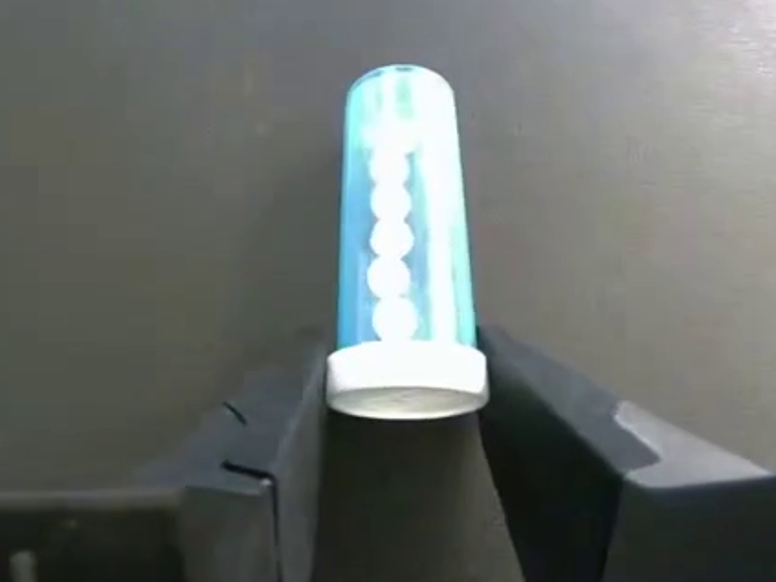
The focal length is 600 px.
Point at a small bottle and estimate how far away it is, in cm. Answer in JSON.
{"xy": [408, 369], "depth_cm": 8.6}
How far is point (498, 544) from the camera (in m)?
0.101
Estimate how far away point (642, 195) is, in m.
0.129
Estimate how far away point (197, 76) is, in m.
0.136
